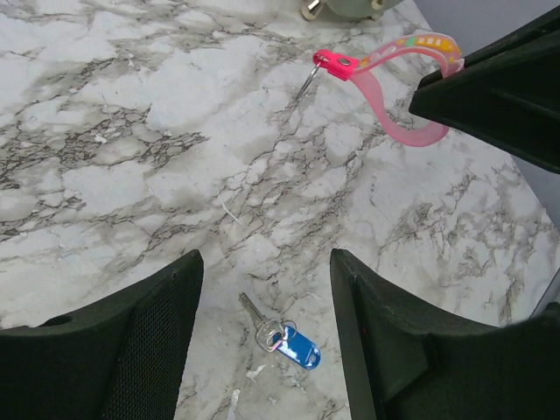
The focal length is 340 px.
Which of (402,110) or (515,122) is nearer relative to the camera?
(515,122)

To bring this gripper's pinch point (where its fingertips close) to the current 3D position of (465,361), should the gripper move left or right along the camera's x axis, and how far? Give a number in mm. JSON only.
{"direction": "right", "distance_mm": 33}

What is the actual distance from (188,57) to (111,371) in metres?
0.343

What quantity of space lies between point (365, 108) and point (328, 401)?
1.163 feet

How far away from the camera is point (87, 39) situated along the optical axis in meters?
0.299

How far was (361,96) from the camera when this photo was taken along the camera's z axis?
466 mm

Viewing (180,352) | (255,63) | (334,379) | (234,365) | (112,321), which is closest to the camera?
(112,321)

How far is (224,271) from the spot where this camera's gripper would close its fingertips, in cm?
14.6

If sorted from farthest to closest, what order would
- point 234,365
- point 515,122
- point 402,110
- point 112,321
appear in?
point 402,110 → point 234,365 → point 515,122 → point 112,321

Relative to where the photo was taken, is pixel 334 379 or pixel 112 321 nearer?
pixel 112 321

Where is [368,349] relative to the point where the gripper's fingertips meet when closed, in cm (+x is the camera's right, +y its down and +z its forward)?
(2.9, 1.6, -6.2)

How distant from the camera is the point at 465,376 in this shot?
0.048 meters

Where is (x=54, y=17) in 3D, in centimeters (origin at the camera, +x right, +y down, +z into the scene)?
(-19.6, -17.0, 29.2)

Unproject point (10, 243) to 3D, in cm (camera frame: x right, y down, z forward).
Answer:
(-17.9, 1.9, 22.2)

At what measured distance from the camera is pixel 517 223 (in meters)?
0.554

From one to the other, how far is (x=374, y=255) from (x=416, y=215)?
0.103m

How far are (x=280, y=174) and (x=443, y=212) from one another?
25.1 cm

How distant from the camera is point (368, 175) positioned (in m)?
0.416

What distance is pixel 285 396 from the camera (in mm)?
274

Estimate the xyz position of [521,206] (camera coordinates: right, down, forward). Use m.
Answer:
(0.406, -0.013, 0.580)

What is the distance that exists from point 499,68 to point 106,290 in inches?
10.47

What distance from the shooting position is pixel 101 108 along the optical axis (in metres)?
0.284

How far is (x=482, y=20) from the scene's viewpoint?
0.618 meters

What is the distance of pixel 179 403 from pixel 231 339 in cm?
5.6

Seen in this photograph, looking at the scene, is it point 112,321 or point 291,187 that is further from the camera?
point 291,187

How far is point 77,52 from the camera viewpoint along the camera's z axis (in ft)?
0.952

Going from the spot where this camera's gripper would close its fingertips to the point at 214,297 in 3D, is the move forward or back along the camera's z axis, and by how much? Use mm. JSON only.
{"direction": "forward", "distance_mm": 126}
